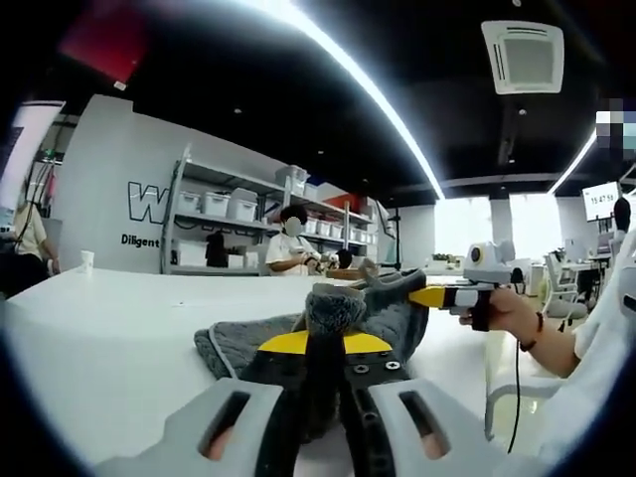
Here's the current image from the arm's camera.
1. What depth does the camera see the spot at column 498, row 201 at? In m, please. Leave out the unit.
4.18
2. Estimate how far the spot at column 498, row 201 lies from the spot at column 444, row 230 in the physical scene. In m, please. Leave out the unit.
1.91
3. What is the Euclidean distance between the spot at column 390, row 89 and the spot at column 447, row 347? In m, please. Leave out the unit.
2.69
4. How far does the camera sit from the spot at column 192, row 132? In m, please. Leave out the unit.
2.27
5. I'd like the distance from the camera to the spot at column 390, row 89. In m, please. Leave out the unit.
1.99
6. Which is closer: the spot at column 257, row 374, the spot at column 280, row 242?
spot at column 257, row 374
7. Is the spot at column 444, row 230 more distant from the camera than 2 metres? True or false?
True
